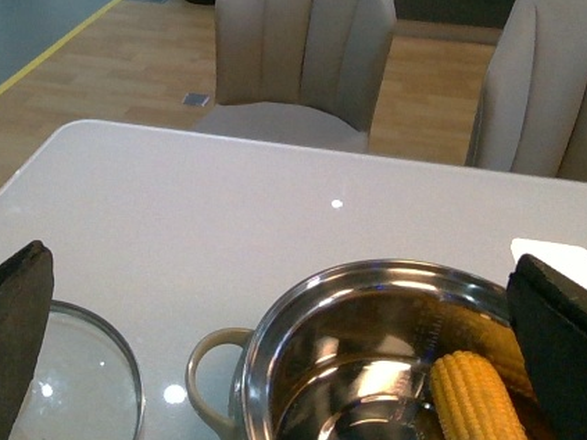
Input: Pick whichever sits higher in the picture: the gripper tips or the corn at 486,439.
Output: the gripper tips
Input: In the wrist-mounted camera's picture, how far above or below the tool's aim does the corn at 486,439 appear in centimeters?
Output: down: 27.2 centimetres
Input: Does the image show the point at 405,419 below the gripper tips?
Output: yes
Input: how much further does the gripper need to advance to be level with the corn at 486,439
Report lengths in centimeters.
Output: about 13.6 centimetres
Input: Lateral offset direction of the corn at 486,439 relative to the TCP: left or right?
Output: right
